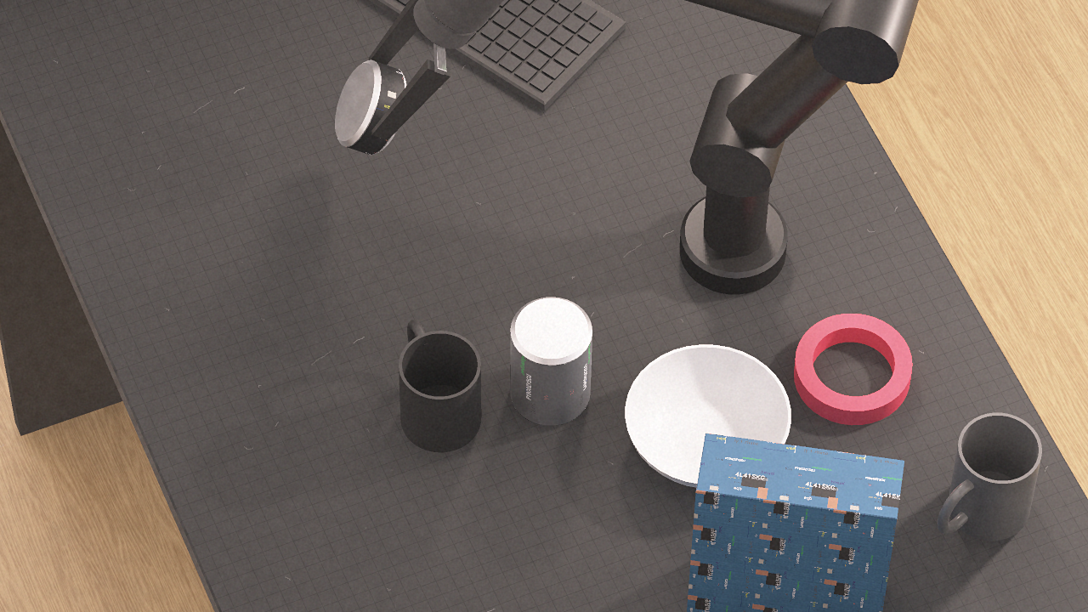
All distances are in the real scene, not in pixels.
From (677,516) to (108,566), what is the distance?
1.08 metres

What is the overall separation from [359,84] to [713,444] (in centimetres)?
56.4

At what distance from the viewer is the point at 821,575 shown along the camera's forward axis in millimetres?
3575

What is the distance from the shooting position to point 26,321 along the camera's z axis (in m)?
4.54

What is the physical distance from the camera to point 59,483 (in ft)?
15.34

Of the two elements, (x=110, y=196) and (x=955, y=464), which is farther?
(x=110, y=196)

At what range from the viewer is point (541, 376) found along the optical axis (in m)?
3.71

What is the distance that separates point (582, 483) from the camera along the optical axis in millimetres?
3744

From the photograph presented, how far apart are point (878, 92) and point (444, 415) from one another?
1.43 meters

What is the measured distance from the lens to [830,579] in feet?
11.74

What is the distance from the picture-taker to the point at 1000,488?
143.26 inches

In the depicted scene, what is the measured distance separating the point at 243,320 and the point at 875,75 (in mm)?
675

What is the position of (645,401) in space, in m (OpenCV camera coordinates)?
(0.093, 0.088, 3.770)

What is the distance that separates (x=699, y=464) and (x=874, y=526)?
29.4 cm

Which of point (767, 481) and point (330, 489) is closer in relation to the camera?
point (767, 481)

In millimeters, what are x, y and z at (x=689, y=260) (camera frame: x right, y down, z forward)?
(137, -43, 3851)

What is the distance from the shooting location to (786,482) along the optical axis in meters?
3.50

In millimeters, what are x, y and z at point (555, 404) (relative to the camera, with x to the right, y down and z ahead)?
(10, 89, 3743)

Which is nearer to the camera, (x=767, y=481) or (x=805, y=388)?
(x=767, y=481)

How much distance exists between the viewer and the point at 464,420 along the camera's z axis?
3.73 meters

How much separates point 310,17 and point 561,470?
0.58 m
